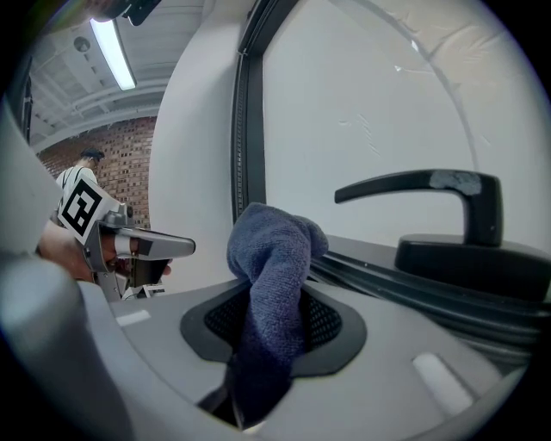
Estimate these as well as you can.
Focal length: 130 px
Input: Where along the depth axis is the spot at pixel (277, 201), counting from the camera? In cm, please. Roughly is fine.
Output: 33 cm from the camera.
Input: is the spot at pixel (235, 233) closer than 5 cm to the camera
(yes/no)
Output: No
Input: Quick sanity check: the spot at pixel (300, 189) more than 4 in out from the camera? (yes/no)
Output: Yes
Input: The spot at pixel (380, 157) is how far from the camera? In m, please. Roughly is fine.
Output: That's 0.11 m.
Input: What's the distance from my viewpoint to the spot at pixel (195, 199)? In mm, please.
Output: That's 385 mm.
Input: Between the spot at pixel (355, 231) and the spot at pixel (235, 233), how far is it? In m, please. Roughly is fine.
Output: The distance is about 0.14 m.
